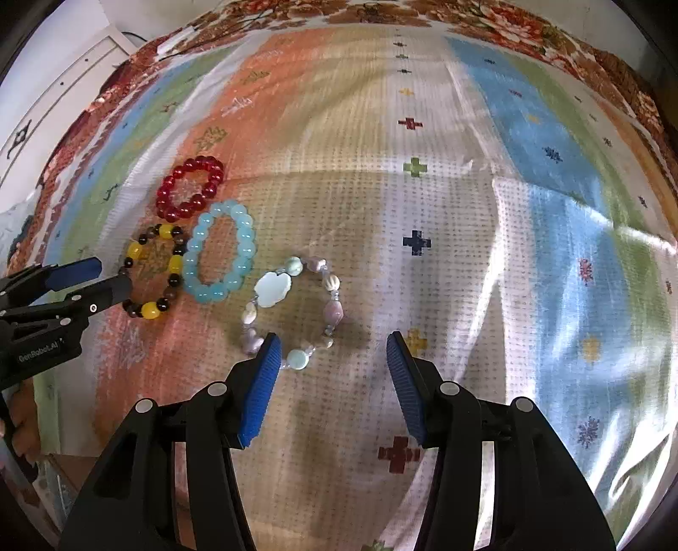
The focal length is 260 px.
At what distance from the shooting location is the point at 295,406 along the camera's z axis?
12.2 cm

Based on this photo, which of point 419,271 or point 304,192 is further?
point 304,192

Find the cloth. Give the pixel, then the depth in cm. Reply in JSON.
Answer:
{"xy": [444, 204], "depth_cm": 15.0}

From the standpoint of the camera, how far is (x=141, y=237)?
0.564 ft

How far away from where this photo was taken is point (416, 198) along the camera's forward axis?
15.4 cm

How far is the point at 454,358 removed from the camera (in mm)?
120

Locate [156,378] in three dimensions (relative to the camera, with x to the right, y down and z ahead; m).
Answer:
(-0.120, 0.066, 0.133)

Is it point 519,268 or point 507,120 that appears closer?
point 519,268

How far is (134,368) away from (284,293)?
12.9 centimetres

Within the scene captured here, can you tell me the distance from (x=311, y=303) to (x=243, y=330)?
0.043 m

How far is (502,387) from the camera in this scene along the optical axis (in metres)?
0.108

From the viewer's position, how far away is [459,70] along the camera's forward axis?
222 millimetres

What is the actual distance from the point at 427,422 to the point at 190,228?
0.630 feet

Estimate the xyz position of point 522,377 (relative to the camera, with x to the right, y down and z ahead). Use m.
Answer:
(0.103, 0.055, 0.110)

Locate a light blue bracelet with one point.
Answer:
(221, 252)

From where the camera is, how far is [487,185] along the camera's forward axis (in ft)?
0.489

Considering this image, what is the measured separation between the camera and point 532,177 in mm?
149

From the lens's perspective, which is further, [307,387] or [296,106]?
[296,106]

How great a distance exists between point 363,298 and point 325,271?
0.085 ft

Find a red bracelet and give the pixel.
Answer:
(190, 187)

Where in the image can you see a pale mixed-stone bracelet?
[293, 310]
